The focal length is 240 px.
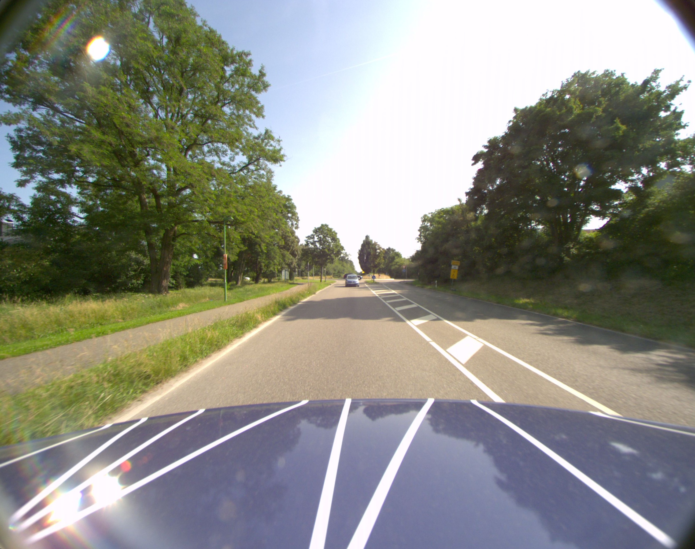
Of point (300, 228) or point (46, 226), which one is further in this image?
point (300, 228)

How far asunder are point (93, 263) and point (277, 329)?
19020mm

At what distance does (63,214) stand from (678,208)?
3596cm

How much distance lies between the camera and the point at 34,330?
6388 millimetres

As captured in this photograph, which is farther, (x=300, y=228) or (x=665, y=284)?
(x=300, y=228)

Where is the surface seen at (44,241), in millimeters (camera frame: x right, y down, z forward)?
(-24513, -2866, 19655)

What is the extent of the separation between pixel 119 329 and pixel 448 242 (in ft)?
98.1

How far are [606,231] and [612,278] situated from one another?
2.56 meters

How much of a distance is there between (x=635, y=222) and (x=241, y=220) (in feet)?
67.3

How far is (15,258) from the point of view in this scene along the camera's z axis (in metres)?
12.0

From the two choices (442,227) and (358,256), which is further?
(358,256)

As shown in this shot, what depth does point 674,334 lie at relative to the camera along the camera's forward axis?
22.4 ft

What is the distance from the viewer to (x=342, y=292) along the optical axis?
75.7ft

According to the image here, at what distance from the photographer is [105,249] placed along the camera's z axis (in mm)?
17901

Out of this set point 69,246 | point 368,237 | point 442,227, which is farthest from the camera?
point 368,237

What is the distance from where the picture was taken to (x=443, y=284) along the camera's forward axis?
3324 centimetres

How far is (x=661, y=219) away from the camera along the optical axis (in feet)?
33.8

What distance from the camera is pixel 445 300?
614 inches

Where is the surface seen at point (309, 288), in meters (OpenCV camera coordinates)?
(-3.38, 0.95, 20.87)

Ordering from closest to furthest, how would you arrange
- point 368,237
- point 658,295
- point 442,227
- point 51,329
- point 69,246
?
1. point 51,329
2. point 658,295
3. point 69,246
4. point 442,227
5. point 368,237

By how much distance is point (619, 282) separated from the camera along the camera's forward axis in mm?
11825

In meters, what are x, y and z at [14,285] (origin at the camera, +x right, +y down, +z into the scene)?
(-15.32, 0.38, 11.19)

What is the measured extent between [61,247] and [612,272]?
116 ft
